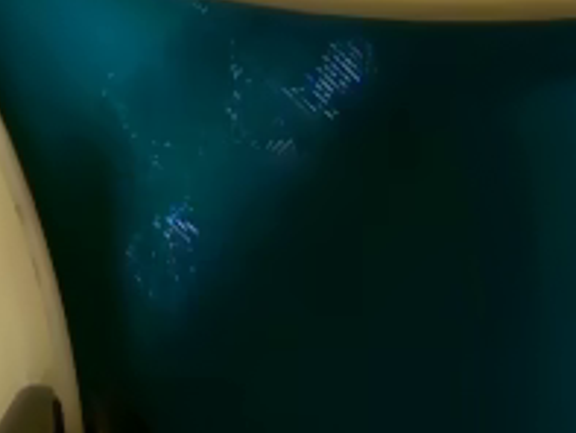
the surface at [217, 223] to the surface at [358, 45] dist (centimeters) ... 2.4
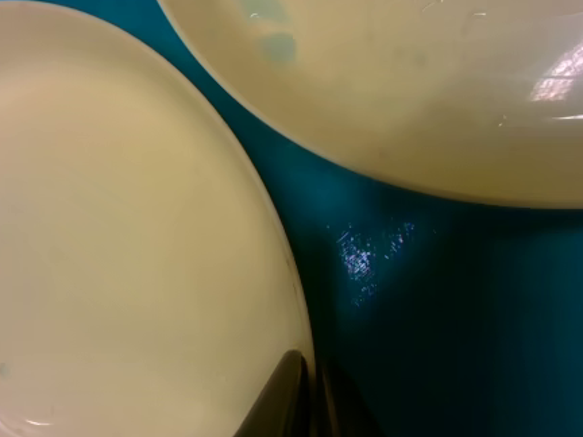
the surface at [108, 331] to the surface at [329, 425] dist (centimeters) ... 8.1
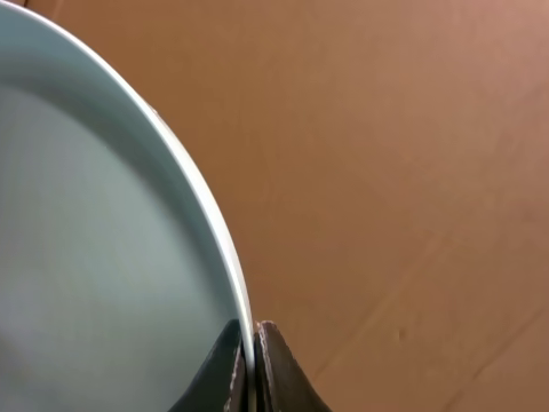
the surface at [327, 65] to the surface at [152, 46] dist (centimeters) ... 24.6
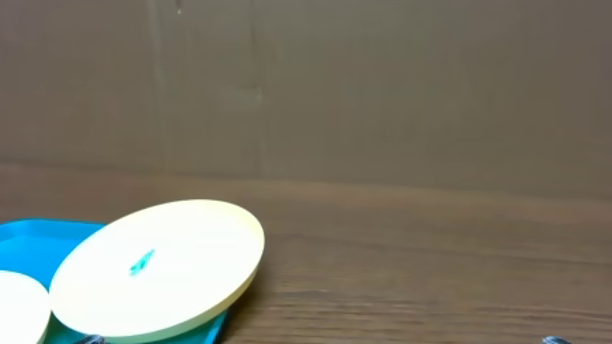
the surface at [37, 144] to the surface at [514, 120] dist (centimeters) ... 69.9
